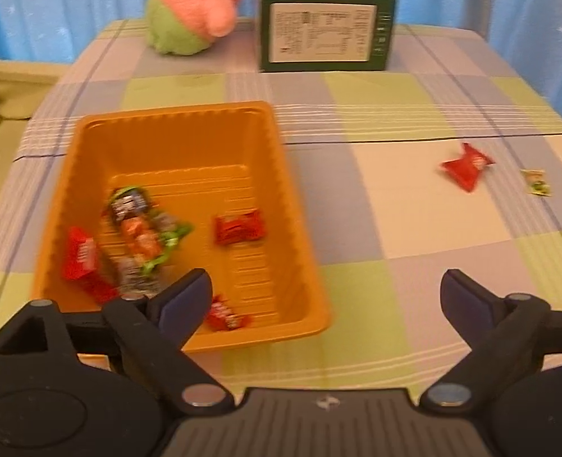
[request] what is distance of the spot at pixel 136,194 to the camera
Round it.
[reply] 39 centimeters
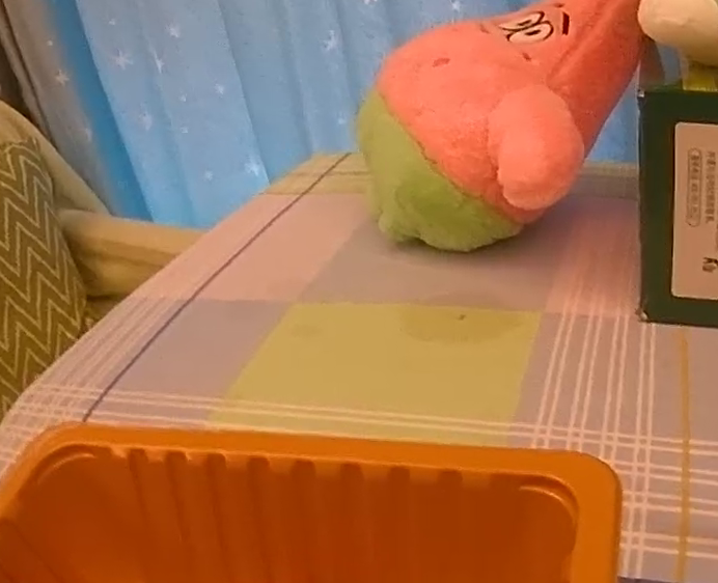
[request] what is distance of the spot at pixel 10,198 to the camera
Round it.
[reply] 109 centimeters
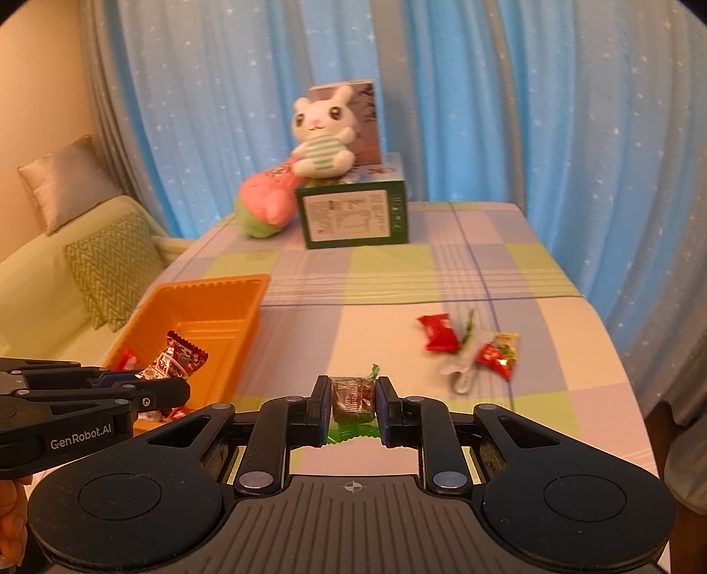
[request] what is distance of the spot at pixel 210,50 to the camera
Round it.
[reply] 79 centimeters
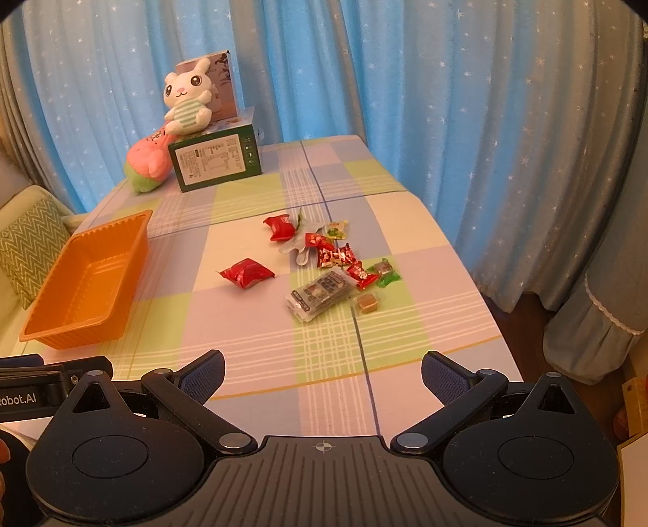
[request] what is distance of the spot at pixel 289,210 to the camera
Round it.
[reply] 54 centimeters
